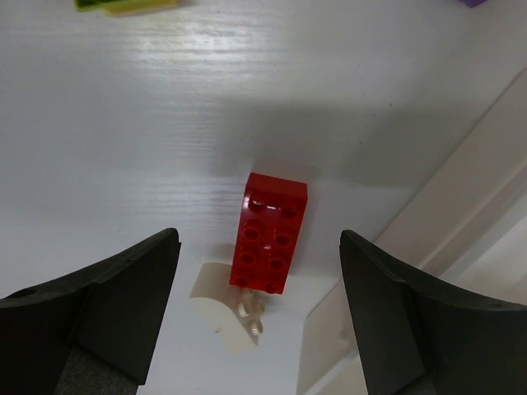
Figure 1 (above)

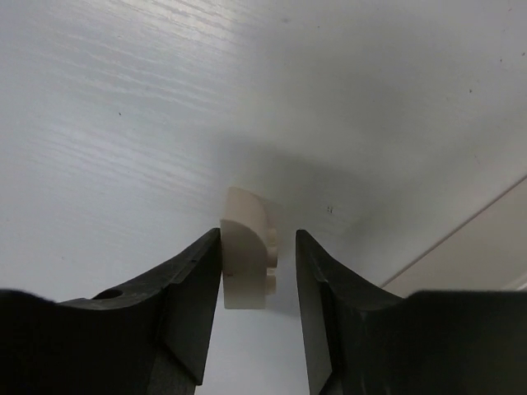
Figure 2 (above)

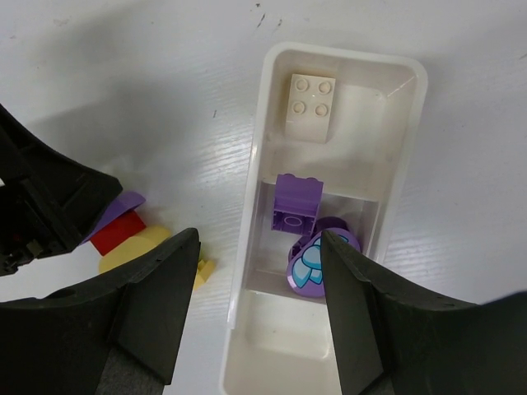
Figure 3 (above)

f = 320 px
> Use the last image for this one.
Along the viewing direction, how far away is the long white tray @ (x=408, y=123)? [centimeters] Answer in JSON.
{"result_cm": 19.5}
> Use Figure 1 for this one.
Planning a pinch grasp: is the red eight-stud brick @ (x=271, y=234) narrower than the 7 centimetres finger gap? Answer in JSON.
{"result": true}
